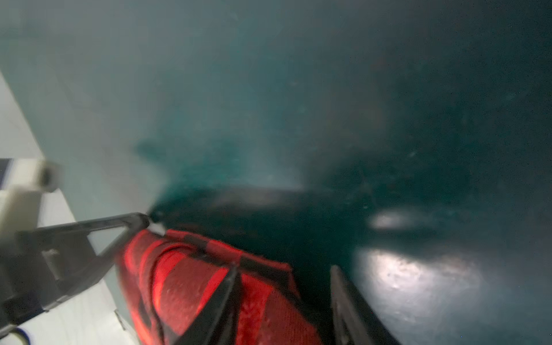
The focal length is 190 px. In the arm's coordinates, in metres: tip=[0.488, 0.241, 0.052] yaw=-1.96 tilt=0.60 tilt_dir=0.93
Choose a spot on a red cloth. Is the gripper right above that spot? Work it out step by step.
Red cloth: at (173, 268)
Going straight down, the gripper lands at: (277, 278)
Offset right in the picture ≈ -0.073 m
Offset up in the picture ≈ -0.022 m (measured in the arm's xy plane; from this camera angle, the point appears above the landing spot)
Picture right, in the arm's axes = (cos(yaw), sin(yaw)) = (cos(-1.96), sin(-1.96)) = (-0.379, -0.925)
Picture up, in the arm's axes = (-sin(yaw), cos(yaw)) = (0.925, -0.379)
Move = offset right × picture right + offset up × picture up = -0.073 × (-0.379, -0.925) + (-0.022) × (0.925, -0.379) = (0.007, 0.076) m
New position = tip + move = (0.488, 0.241) + (0.007, 0.076) = (0.495, 0.317) m
Distance to move = √(0.007² + 0.076²) = 0.076 m
Lined up (within 0.02 m)? 0.076 ≥ 0.02, so no
